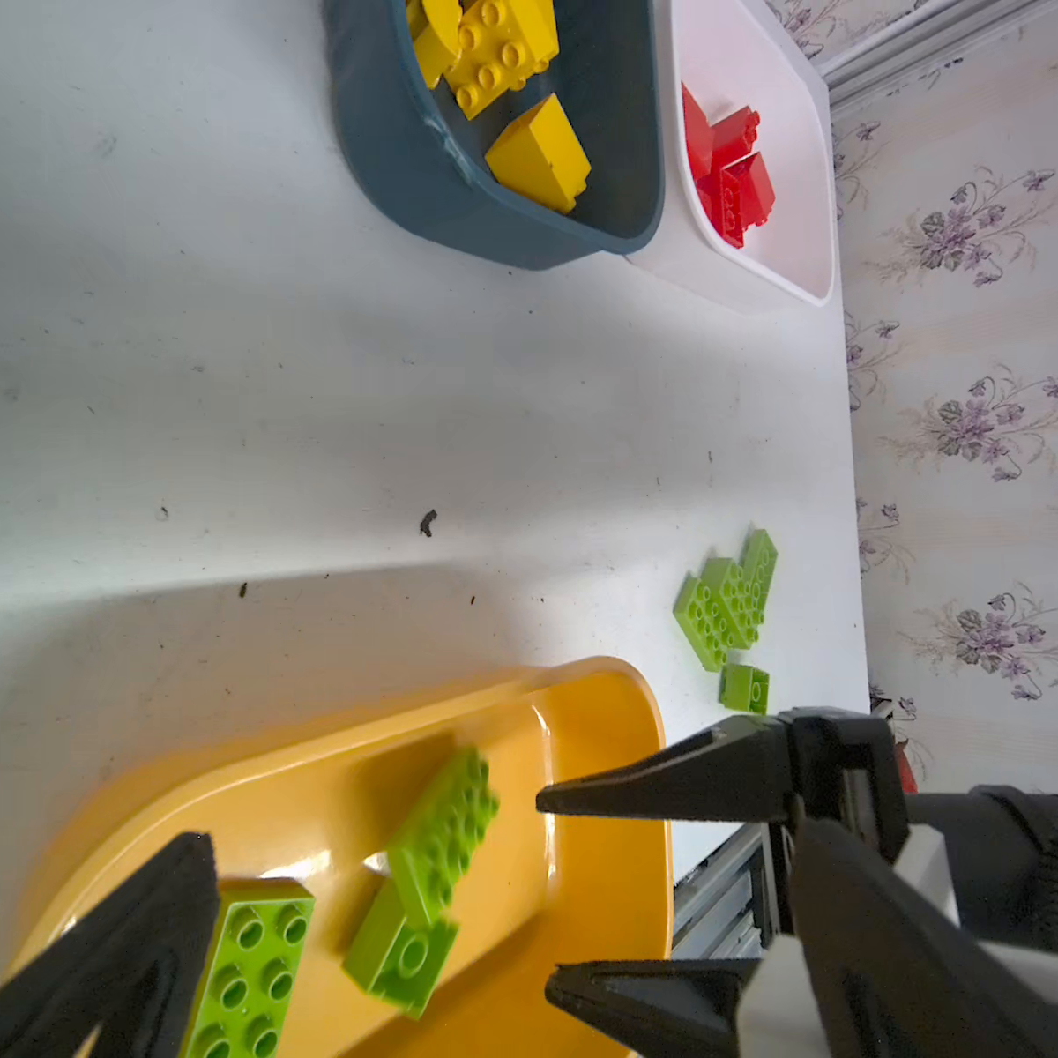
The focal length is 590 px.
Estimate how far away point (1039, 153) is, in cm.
63.7
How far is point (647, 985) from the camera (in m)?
0.182
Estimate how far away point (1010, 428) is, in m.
0.668
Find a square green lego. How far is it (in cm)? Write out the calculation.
Pixel: (394, 960)
Endpoints: (361, 927), (442, 972)
Size in the image = sqrt((442 - 361)^2 + (972 - 927)^2) = 93 px
Actual size ≈ 3.6 cm
Depth = focal length * actual size / size in the image = 590 * 3.6 / 93 = 22.8 cm
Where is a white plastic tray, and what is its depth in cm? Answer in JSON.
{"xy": [724, 46], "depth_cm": 40.9}
